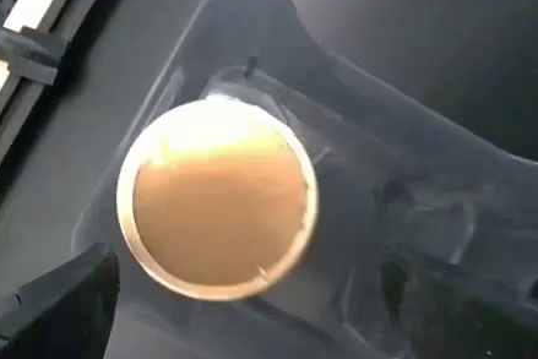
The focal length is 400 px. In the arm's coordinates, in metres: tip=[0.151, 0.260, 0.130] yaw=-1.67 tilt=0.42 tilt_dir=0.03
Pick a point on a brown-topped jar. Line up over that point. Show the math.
Brown-topped jar: pixel (218, 199)
Going straight down, the gripper lands at: (247, 259)
Offset right in the picture ≈ -0.009 m
Offset up in the picture ≈ 0.018 m
Picture right, in the arm's axes = (cos(yaw), sin(yaw)) = (cos(-1.67), sin(-1.67)) = (-0.099, -0.995)
Picture up, in the arm's axes = (-sin(yaw), cos(yaw)) = (0.995, -0.099)
Move = offset right * picture right + offset up * picture up = -0.009 * (-0.099, -0.995) + 0.018 * (0.995, -0.099) = (0.019, 0.007) m
Target = tip + move = (0.151, 0.260) + (0.019, 0.007) = (0.170, 0.267) m
Length of the move = sqrt(0.019^2 + 0.007^2) = 0.02025 m
Lined up to begin with (within 0.02 m)? 0.02025 >= 0.02, so no
